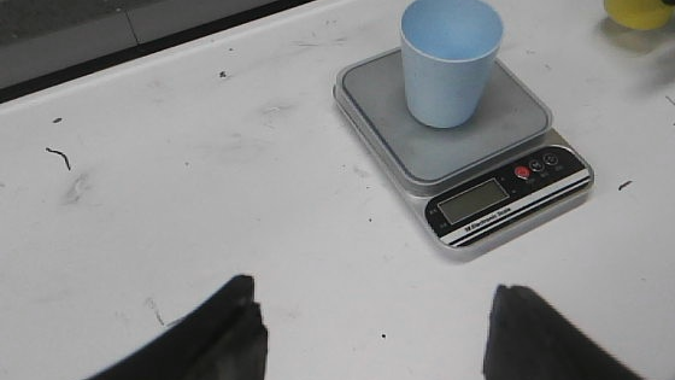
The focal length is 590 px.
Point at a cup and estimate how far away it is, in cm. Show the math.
Location: (451, 30)
Edges: (403, 60), (493, 60)
Apparent size = 493 - 403 = 90 px
Physical size ≈ 6.5 cm
Distance from the camera = focal length * physical size / apparent size = 590 * 6.5 / 90 = 42.6 cm
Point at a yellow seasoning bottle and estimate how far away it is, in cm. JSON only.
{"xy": [633, 6], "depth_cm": 55.4}
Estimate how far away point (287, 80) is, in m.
0.561
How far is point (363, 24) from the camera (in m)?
0.614
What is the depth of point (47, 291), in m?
0.425
